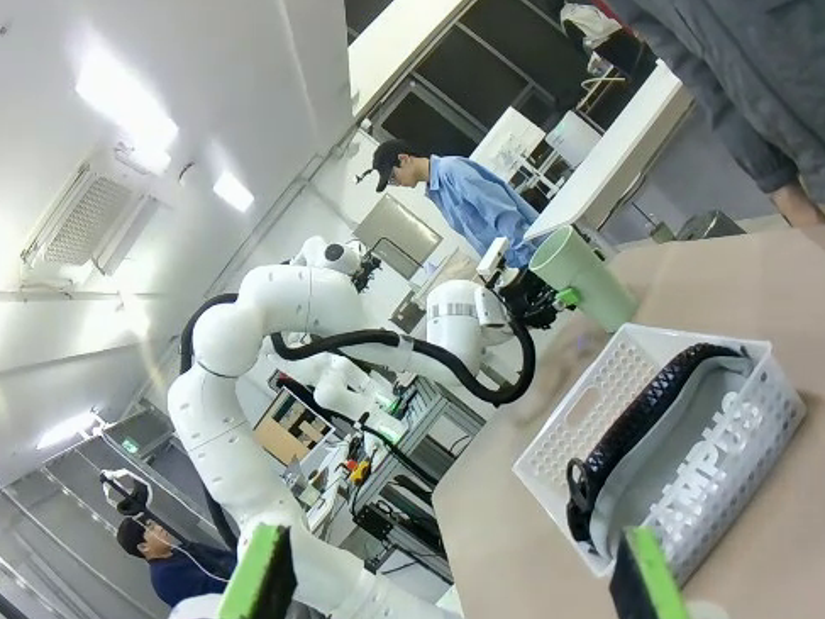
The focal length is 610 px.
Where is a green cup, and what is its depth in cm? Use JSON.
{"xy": [568, 263], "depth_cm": 84.6}
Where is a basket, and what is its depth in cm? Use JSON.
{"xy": [717, 470], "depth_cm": 41.3}
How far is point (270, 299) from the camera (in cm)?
92.0
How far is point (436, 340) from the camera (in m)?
1.05
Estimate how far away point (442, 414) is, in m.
2.54
